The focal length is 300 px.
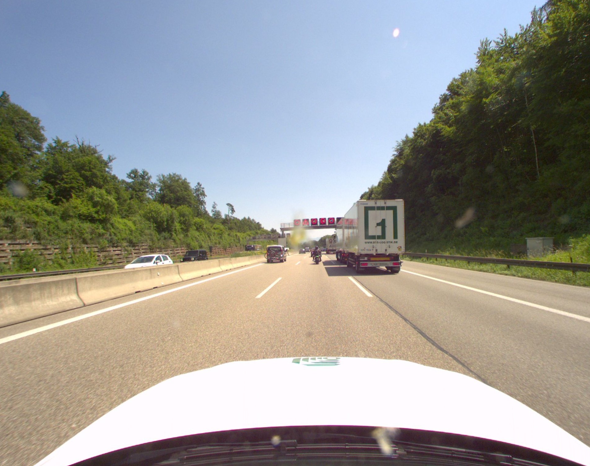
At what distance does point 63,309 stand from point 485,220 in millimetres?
35091

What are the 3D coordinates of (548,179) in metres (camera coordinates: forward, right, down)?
(22.90, 20.39, -4.22)

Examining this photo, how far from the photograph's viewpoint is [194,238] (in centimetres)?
7512

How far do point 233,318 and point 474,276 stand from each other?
39.2 ft

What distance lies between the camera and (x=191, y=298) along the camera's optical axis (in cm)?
928

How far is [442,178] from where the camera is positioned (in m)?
48.5

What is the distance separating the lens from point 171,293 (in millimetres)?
10342

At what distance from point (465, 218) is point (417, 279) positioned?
78.9ft

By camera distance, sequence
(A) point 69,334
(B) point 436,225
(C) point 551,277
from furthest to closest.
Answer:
(B) point 436,225 → (C) point 551,277 → (A) point 69,334

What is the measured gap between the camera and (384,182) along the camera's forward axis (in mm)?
78569

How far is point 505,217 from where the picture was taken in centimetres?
2554

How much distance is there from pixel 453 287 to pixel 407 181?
5240 centimetres

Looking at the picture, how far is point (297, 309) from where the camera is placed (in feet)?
23.4

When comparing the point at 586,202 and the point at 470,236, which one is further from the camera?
the point at 470,236

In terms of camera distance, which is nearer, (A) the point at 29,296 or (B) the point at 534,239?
(A) the point at 29,296

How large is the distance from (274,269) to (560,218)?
19071 millimetres

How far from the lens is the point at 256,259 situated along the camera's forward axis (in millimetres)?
32644

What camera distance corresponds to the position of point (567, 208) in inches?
784

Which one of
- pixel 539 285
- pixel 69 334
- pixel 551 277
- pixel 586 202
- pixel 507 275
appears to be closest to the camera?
pixel 69 334

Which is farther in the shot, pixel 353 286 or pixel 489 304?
pixel 353 286

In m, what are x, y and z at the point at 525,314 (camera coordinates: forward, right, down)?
(5.95, 4.87, 1.70)

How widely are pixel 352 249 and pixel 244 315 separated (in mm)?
12933

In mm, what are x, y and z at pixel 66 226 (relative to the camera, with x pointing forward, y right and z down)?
(37768, -27390, -690)
